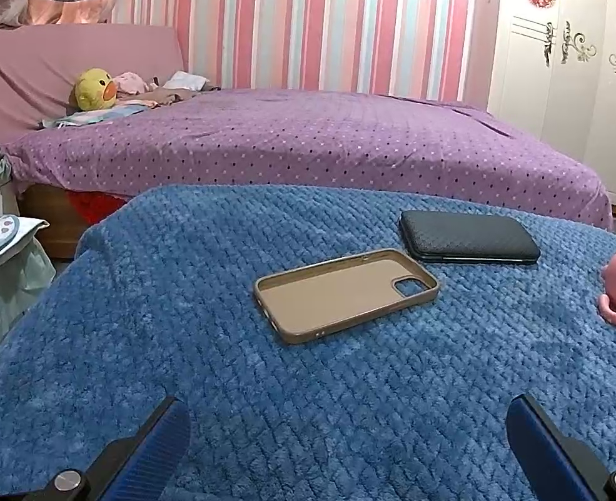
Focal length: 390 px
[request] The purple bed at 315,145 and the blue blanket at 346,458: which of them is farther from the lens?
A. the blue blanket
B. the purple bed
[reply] B
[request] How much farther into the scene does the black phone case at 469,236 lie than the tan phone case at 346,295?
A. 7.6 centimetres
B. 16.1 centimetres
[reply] A
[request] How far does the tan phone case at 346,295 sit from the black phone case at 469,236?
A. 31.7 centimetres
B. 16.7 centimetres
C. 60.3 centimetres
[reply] B
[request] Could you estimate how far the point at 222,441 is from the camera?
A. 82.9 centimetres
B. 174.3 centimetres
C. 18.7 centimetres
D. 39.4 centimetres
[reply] C
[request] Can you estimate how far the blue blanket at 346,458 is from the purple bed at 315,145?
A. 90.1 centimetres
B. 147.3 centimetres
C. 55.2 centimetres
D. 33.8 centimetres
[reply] A
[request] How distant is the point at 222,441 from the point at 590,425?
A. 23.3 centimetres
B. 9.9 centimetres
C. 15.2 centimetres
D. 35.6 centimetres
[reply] A
